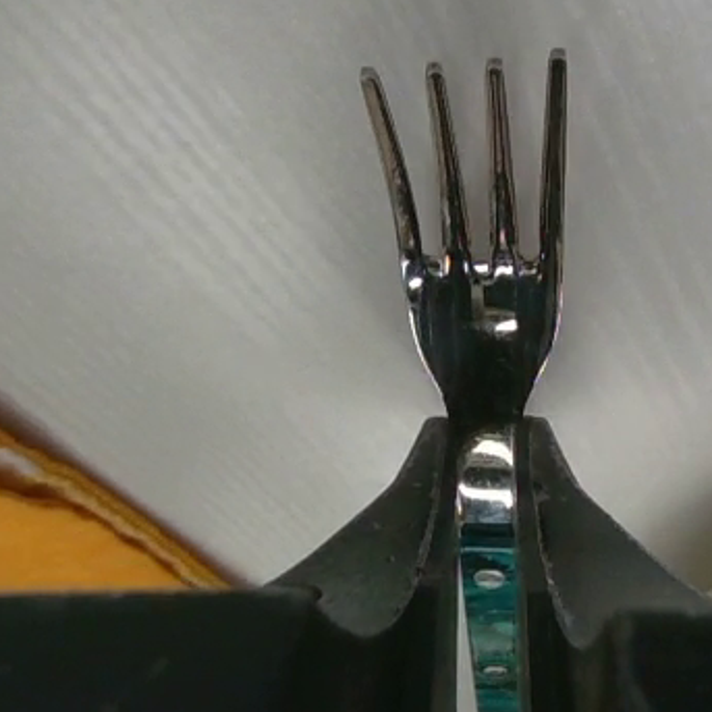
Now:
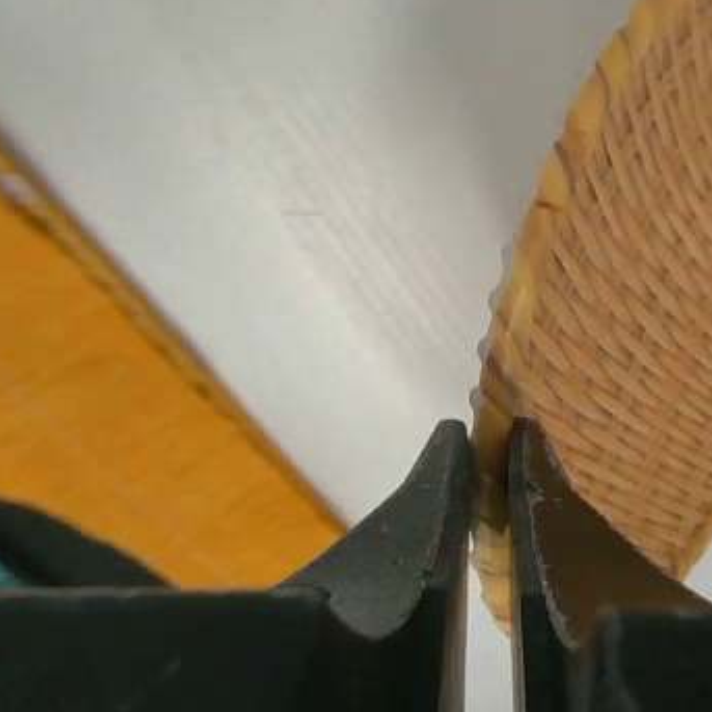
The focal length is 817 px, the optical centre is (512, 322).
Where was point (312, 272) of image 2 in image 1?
hidden
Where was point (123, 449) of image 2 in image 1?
hidden
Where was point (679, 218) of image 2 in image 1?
out of view
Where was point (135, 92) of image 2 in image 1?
[150, 352]
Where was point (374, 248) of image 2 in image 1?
hidden
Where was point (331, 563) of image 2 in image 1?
on the gripper
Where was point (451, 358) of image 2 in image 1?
hidden
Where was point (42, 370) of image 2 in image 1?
hidden
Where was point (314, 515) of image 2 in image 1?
out of view
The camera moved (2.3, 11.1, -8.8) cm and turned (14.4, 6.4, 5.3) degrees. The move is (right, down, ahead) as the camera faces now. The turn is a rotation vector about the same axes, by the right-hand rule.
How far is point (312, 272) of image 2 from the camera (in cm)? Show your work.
In image 1: hidden, so can't triangulate
Depth by eye ~ 25.1 cm
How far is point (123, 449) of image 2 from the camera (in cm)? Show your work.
In image 1: hidden, so can't triangulate
Depth by eye ~ 26.8 cm
